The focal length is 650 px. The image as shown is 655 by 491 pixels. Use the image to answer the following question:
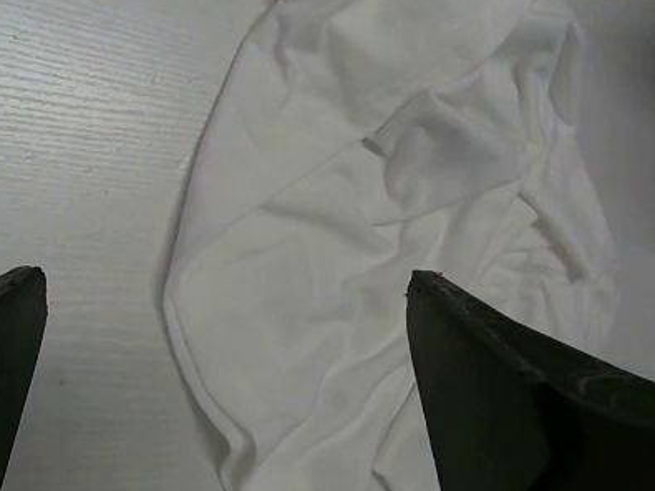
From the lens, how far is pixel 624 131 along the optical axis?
1.535ft

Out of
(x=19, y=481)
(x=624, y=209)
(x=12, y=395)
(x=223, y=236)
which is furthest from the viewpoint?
(x=624, y=209)

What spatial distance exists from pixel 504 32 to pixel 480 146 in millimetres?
59

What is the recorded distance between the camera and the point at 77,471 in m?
0.265

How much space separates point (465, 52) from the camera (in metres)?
0.326

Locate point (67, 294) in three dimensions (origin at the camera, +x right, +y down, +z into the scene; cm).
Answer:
(-10.7, 2.0, 25.9)

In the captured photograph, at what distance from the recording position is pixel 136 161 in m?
0.274

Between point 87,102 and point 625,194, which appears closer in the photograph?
point 87,102

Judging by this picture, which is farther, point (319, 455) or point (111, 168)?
point (319, 455)

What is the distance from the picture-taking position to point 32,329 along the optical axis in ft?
0.445

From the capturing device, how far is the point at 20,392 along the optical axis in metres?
0.130

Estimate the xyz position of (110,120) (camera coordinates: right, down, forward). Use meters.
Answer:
(-0.092, -0.053, 0.266)

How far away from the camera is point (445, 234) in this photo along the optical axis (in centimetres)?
36.3

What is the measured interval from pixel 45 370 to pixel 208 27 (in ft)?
0.546

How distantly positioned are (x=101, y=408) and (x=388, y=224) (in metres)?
0.170

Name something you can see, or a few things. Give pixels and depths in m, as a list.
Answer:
- white t-shirt [392, 189]: 0.345 m

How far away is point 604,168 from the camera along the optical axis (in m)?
0.457

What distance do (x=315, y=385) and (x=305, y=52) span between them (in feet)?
0.532
